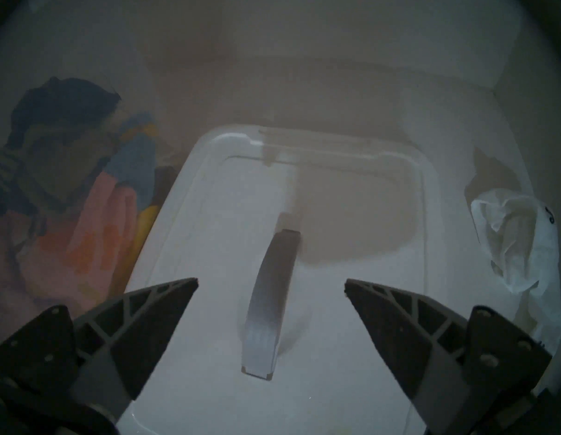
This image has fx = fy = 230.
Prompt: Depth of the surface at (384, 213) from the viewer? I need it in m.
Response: 0.230 m

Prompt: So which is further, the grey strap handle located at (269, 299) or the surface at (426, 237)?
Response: the surface at (426, 237)

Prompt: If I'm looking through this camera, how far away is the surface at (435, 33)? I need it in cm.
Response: 27.5 cm

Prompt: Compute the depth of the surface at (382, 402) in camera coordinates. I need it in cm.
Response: 15.9 cm

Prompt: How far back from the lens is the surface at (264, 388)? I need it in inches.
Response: 6.7 in

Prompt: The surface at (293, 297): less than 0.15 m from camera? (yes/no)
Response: no

